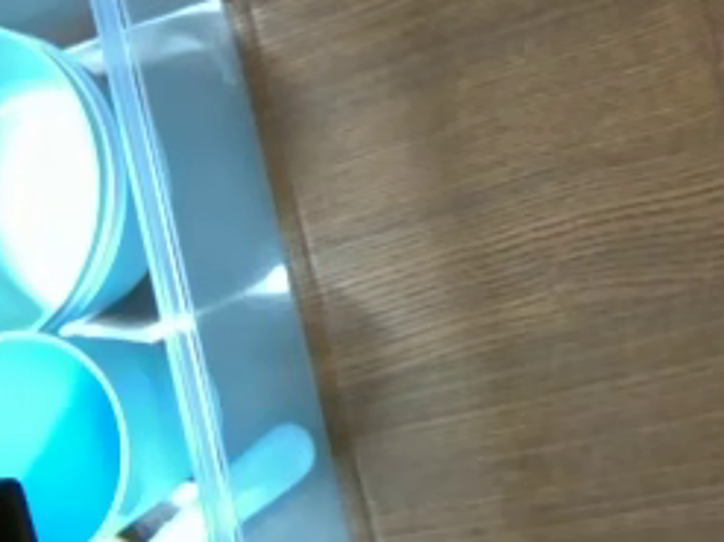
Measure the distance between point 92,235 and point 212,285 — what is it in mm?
47

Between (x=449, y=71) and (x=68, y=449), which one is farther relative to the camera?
(x=449, y=71)

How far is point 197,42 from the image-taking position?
35.5cm

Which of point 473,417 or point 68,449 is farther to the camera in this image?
point 473,417

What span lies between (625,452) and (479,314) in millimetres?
71

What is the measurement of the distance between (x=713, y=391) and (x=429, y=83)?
0.15 m

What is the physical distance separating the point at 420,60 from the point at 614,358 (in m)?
0.13

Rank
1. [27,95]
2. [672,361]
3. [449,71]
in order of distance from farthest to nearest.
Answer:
[27,95], [449,71], [672,361]

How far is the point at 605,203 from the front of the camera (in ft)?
1.08

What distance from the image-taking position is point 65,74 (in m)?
0.34

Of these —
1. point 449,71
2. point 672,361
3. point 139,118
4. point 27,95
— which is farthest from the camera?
point 27,95

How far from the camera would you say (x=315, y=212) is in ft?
1.23

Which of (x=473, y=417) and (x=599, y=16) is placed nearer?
(x=599, y=16)

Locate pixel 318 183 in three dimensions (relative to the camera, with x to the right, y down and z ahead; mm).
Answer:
(-16, -35, 375)

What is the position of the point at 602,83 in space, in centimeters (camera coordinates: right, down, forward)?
(8.6, -6.7, 32.8)

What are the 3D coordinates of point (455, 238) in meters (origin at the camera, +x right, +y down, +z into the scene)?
(0.036, -0.012, 0.353)

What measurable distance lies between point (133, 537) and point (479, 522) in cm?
14.3

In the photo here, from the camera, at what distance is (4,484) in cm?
9.9

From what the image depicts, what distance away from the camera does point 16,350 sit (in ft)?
1.03

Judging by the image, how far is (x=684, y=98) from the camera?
31.6cm

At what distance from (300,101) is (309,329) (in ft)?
0.29

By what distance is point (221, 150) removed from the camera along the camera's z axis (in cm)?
35.2

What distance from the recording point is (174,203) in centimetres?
30.5
